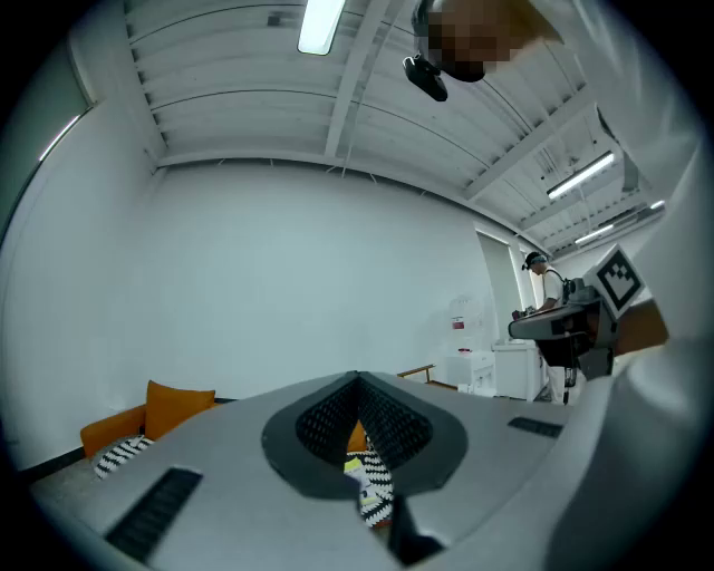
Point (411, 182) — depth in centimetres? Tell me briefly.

Estimated at 179cm.

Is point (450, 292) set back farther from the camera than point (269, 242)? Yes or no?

yes

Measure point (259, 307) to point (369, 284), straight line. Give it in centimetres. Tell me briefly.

About 88cm.

